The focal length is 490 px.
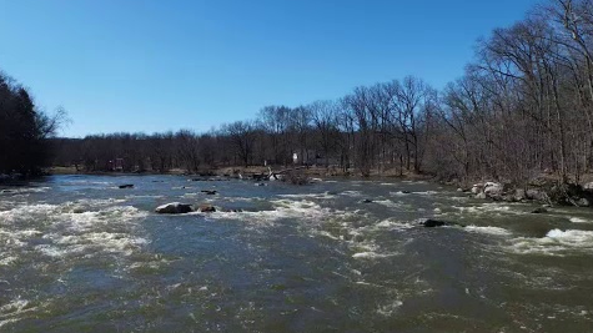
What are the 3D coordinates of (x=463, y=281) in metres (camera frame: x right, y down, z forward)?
(4.17, 2.87, 12.67)

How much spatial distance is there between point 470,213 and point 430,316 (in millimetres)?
17034

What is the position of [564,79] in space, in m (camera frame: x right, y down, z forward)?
(27.46, -9.02, 51.60)

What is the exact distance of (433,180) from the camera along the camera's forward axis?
197 feet

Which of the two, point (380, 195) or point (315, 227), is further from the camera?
point (380, 195)

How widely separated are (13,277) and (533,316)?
471 inches

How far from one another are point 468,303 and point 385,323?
2402mm

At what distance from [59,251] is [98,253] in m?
1.37

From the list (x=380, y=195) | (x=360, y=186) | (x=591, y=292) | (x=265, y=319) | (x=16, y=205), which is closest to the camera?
(x=265, y=319)

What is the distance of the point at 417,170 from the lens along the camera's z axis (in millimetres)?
71709

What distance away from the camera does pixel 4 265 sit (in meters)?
13.2

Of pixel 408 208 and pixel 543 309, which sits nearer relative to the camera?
pixel 543 309

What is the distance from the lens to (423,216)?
25016 millimetres

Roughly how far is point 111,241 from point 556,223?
59.5ft

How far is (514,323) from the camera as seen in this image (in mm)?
9621

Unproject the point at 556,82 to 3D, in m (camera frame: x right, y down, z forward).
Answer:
(24.39, -7.93, 47.34)

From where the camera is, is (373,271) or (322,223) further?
(322,223)

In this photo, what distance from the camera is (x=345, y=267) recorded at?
13917mm

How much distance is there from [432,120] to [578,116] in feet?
106

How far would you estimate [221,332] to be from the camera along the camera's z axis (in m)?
8.91

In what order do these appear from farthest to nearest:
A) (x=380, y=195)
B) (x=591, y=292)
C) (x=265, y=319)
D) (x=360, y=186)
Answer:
(x=360, y=186) > (x=380, y=195) > (x=591, y=292) > (x=265, y=319)

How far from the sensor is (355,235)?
19.2 meters

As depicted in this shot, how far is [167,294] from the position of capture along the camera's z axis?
36.2 feet
